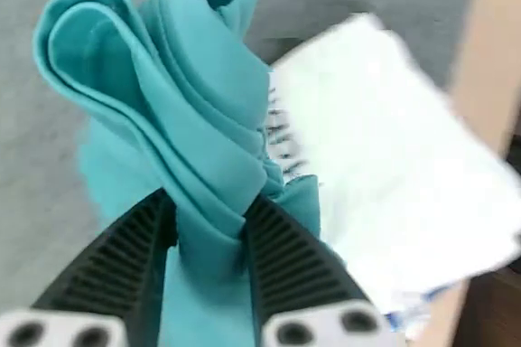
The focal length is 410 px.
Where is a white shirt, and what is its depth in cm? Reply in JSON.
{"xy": [376, 140], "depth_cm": 26.0}
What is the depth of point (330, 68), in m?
0.267
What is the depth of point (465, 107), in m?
0.265
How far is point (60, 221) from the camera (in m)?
0.311
